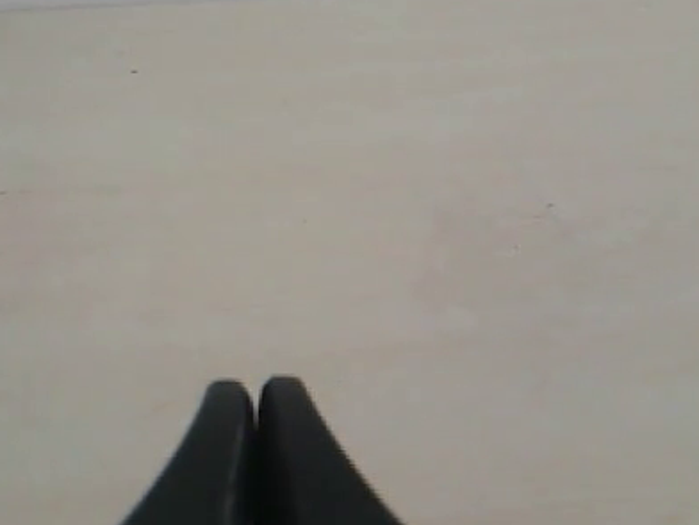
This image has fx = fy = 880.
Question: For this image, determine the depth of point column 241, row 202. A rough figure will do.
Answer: 17 in, roughly.

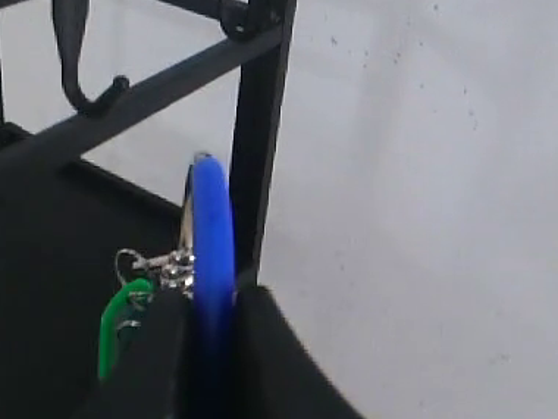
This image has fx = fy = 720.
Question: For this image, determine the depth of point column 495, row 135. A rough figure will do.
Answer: 16 in, roughly.

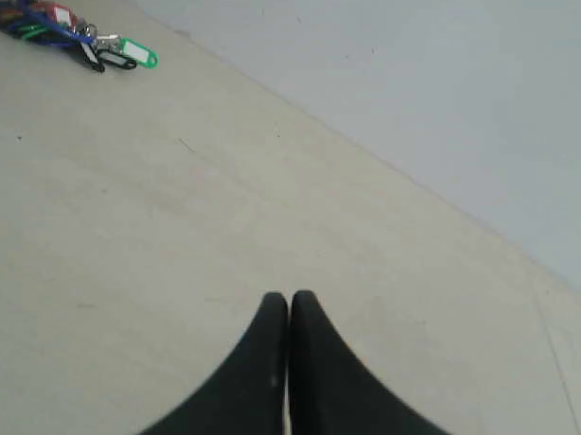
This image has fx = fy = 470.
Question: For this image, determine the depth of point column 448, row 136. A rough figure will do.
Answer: 24 in, roughly.

